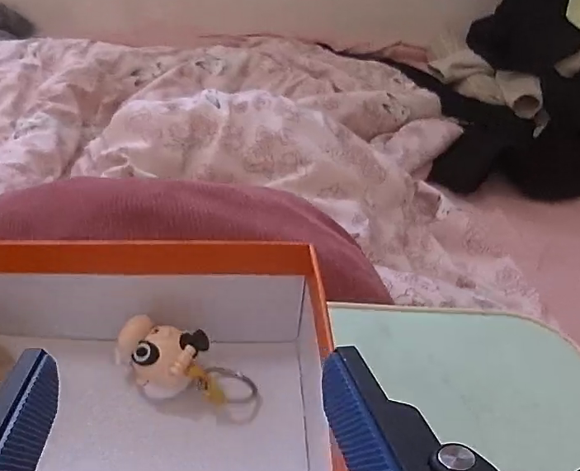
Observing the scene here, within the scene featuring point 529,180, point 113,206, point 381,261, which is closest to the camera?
point 113,206

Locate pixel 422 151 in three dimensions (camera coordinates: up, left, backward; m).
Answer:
(0.136, -0.221, -0.818)

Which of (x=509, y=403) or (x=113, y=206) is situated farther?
(x=113, y=206)

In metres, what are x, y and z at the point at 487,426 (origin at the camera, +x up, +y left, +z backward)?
(-0.095, -0.103, -0.232)

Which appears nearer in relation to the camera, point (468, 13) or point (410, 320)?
point (410, 320)

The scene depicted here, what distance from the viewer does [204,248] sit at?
0.225 metres

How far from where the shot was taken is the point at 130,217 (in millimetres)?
336

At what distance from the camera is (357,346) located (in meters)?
0.273

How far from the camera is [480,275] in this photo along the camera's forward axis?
60.1 centimetres

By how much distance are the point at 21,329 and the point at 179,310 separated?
9.2 centimetres

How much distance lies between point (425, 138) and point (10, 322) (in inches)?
29.04

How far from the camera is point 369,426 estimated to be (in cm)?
8.7

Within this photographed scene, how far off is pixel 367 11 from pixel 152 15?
1.972 feet

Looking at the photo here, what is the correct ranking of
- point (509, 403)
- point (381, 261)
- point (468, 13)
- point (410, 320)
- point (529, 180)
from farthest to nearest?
1. point (468, 13)
2. point (529, 180)
3. point (381, 261)
4. point (410, 320)
5. point (509, 403)

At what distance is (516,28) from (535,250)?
2.055ft

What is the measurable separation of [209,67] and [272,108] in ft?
1.250

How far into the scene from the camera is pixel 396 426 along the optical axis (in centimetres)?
8.5

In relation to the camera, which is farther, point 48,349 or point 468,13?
point 468,13

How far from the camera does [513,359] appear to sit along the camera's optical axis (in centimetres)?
26.7

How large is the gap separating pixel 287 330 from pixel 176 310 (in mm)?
58

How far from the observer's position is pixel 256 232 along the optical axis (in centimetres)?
34.0

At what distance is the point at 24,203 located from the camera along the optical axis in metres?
0.353

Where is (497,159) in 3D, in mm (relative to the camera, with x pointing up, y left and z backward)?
(125, -361, -821)
